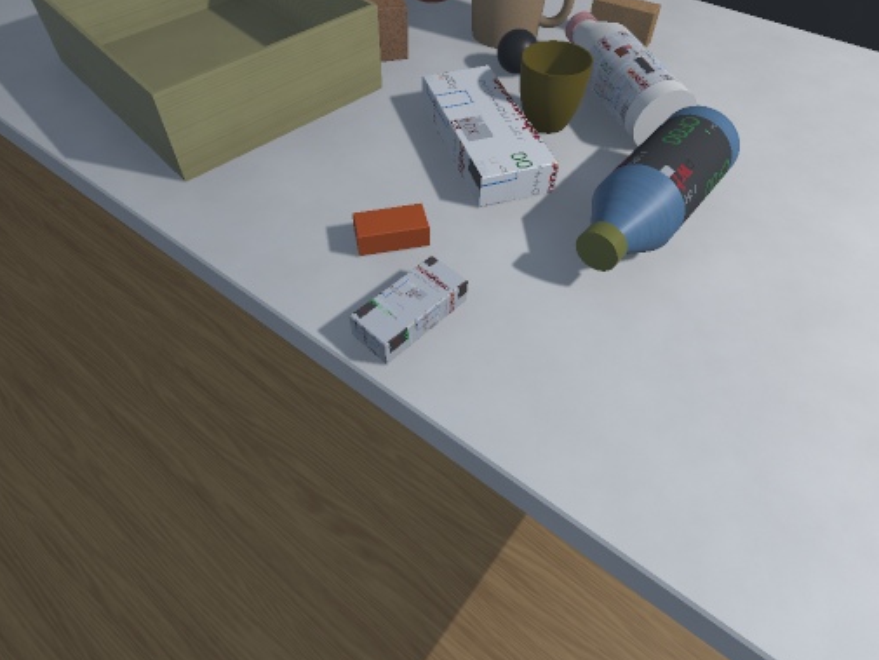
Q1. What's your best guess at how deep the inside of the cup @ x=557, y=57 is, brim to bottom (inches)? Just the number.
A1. 2

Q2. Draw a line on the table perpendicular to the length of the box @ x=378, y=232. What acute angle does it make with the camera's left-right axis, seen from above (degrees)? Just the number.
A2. 76

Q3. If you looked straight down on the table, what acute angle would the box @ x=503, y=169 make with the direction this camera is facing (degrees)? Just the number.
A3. 19

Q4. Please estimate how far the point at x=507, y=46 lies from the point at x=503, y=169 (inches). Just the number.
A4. 7

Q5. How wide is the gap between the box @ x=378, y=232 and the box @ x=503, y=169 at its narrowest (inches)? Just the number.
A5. 2

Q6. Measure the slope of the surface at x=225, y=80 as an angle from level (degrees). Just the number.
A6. 90

